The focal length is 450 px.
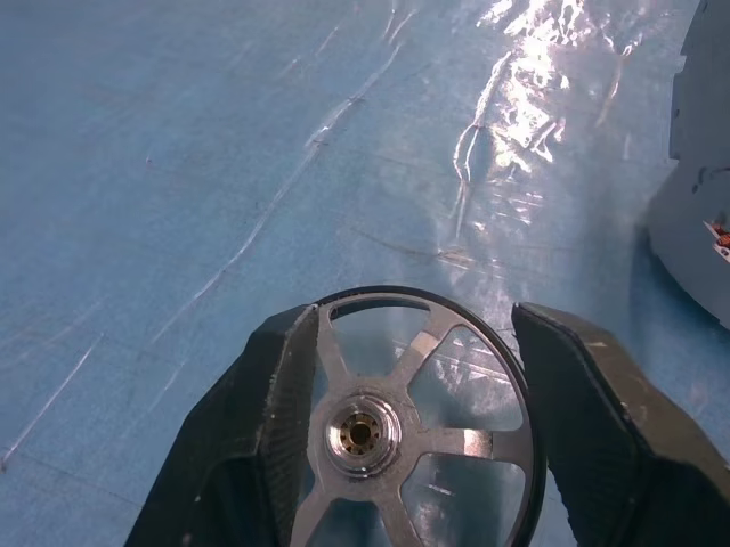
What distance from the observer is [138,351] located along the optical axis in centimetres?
15.0

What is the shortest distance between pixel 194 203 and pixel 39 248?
6.2 centimetres

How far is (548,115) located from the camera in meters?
0.216

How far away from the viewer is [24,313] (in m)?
0.159

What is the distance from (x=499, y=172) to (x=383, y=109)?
65mm

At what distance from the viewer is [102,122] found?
0.706ft

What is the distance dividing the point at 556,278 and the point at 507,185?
4.9 centimetres

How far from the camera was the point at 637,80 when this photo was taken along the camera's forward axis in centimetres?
22.9

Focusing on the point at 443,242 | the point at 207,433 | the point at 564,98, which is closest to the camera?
the point at 207,433

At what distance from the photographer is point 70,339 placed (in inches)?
6.03

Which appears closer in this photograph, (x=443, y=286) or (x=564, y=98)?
(x=443, y=286)

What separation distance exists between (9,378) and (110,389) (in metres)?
0.035

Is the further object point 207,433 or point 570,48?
point 570,48

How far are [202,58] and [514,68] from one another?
17.0cm

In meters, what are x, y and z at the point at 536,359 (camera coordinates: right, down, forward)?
(0.034, 0.017, 0.090)

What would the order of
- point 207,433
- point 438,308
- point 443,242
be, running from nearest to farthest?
point 207,433
point 438,308
point 443,242

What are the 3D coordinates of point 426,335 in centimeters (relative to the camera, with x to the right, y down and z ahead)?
(1.8, 1.8, 13.5)

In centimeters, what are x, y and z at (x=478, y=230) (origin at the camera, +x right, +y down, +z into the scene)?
(4.3, -1.8, 17.6)

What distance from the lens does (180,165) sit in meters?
0.198

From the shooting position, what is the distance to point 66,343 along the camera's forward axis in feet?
0.499

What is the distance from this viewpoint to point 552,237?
173mm
